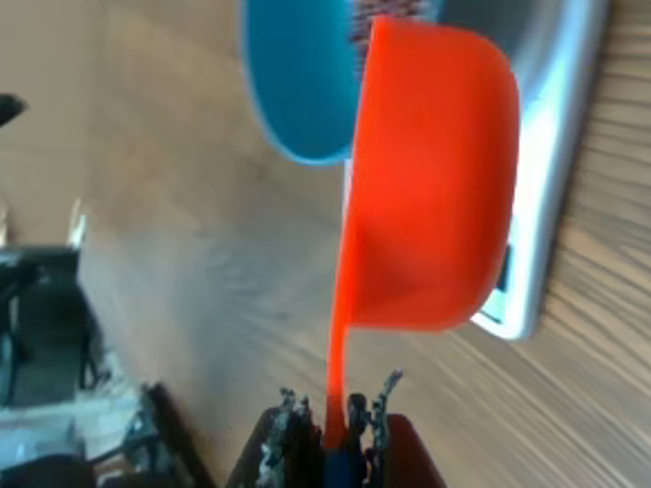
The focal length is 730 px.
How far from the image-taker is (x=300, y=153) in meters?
0.327

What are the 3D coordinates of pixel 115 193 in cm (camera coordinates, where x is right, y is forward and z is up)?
(-28.0, 98.2, 6.9)

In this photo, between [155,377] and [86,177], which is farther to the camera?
[86,177]

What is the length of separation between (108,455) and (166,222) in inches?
9.51

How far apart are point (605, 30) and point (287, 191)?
30.1 centimetres

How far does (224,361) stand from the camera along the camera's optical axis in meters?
0.664

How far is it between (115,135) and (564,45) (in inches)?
31.14

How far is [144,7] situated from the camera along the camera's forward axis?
0.875 m

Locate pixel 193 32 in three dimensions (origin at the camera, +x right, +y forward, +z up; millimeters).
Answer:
(-134, 730, 216)

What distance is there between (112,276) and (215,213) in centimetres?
37.0

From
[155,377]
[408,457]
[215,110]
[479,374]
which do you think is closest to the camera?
[408,457]

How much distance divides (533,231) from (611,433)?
90 mm

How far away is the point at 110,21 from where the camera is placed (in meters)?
1.011

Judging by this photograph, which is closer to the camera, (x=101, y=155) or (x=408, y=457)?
(x=408, y=457)

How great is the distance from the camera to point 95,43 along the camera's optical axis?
1.034m

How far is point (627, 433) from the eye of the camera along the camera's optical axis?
30.0 centimetres

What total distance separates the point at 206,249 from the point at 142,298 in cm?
21.5

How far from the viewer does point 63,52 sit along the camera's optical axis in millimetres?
1021

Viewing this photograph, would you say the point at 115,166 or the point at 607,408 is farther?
the point at 115,166

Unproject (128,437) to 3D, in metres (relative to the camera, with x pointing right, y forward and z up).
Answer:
(-0.196, 0.753, -0.192)

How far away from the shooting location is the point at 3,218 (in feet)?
3.631

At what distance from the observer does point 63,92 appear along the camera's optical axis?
3.436ft

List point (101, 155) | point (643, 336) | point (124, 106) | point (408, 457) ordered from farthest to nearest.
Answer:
point (101, 155), point (124, 106), point (643, 336), point (408, 457)
